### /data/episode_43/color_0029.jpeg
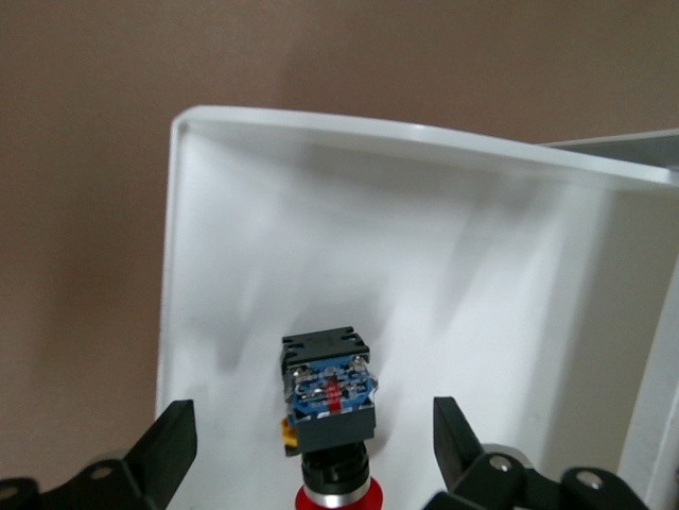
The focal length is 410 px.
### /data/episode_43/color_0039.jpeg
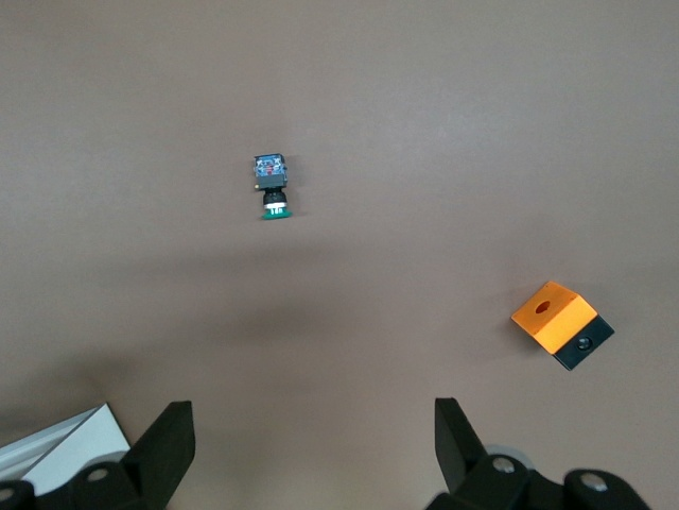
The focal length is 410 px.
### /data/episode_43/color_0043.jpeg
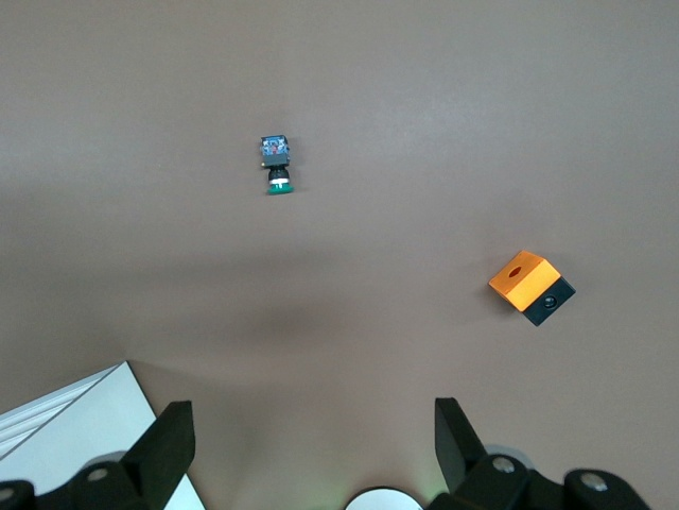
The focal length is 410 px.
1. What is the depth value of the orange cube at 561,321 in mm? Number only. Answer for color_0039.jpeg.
479
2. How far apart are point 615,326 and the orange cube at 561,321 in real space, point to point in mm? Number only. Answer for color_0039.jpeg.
141
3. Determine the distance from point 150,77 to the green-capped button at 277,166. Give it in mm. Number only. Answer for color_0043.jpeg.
223
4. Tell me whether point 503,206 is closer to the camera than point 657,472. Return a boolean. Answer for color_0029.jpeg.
false
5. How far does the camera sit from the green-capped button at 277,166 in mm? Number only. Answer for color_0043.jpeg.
580
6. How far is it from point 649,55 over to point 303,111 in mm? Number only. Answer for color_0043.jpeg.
484
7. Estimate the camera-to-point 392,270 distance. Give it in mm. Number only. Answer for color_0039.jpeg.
549
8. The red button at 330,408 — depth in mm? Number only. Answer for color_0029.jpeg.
162
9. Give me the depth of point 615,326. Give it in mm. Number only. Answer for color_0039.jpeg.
556
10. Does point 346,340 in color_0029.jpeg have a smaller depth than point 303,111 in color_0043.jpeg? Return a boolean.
true
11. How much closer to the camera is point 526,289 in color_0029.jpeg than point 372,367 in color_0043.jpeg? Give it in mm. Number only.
446
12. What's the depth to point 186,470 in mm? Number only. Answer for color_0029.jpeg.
140
